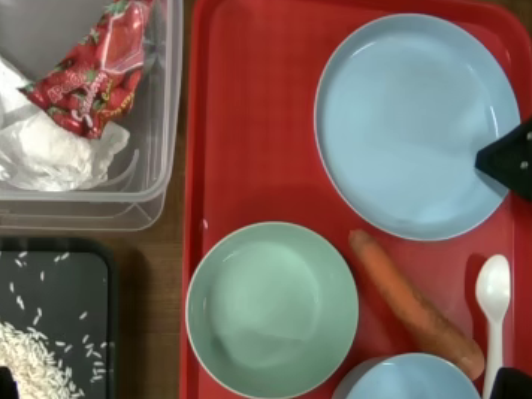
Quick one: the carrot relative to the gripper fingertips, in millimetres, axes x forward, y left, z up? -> (270, -140, -56)
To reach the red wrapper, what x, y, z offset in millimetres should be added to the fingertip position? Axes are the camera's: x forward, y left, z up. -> (229, 116, 119)
